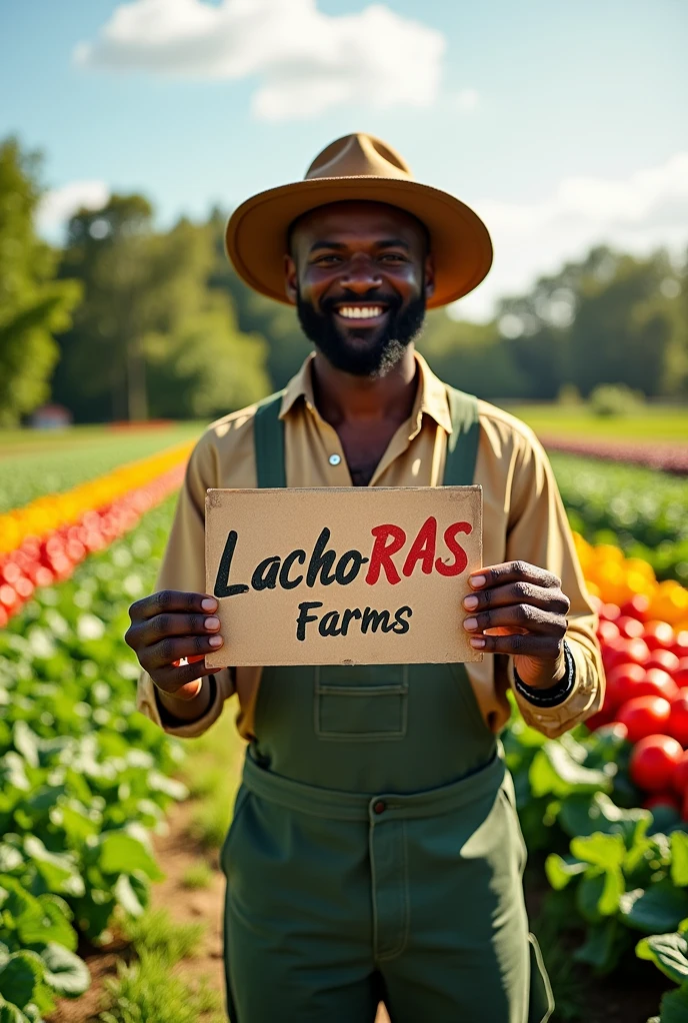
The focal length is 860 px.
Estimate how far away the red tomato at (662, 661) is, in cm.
428.9
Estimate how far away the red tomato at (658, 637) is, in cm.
465.6
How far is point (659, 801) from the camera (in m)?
3.420
